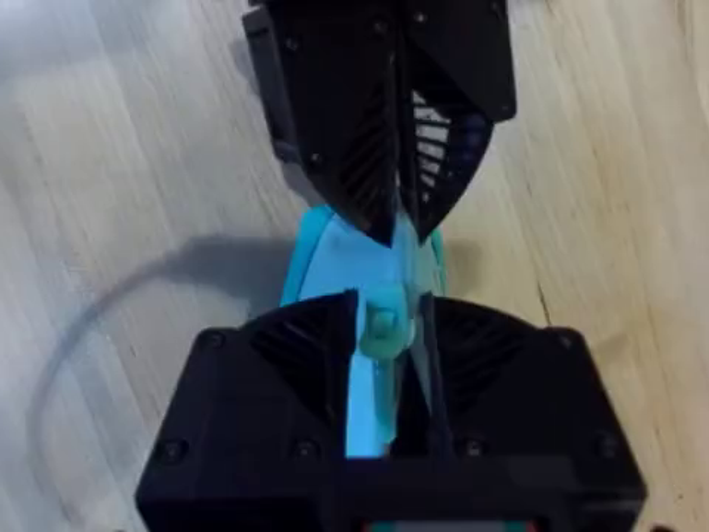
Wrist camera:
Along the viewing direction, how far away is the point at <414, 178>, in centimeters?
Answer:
21.0 centimeters.
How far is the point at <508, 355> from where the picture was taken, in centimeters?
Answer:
14.0 centimeters.
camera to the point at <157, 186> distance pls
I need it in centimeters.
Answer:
27.8 centimeters.
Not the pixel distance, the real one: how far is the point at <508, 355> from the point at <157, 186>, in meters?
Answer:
0.206 meters.
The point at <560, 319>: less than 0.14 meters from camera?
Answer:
Nope.
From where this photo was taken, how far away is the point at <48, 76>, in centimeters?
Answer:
26.8 centimeters.
